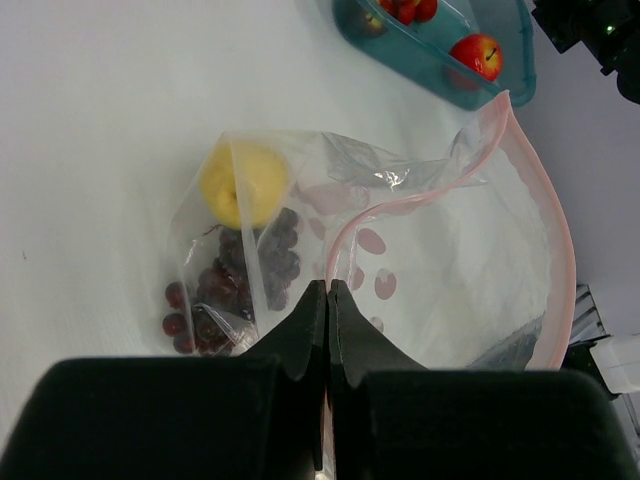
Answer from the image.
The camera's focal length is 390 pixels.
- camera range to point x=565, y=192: 70.7 cm
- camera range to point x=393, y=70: 57.1 cm
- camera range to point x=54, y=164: 32.5 cm
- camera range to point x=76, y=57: 35.2 cm
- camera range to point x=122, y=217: 34.4 cm
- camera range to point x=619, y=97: 60.8 cm
